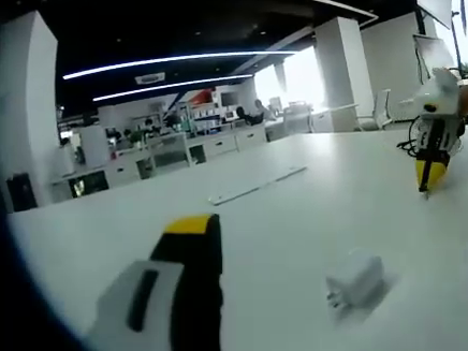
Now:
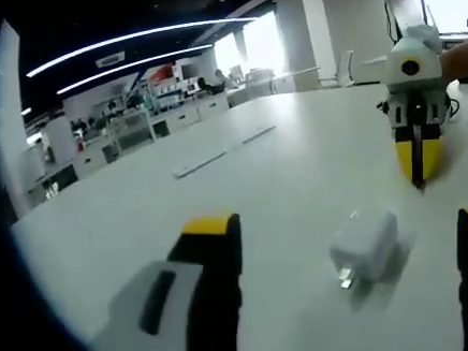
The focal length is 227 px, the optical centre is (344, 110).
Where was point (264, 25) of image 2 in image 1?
[304, 59]
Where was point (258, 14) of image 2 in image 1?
[298, 48]
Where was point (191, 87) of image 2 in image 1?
[230, 114]
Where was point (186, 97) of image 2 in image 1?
[223, 123]
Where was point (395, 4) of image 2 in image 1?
[425, 49]
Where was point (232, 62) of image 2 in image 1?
[271, 94]
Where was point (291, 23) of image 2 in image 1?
[330, 58]
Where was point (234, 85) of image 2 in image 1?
[272, 117]
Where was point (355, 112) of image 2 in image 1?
[380, 158]
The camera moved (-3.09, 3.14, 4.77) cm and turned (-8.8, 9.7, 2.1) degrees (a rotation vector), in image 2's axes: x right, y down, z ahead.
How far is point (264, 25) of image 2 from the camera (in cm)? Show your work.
Same point in image 1: (304, 59)
Lens distortion: too large to triangulate
Depth: about 556.2 cm
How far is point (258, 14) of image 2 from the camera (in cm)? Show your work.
Same point in image 1: (298, 48)
Lens distortion: too large to triangulate
Depth: about 549.9 cm
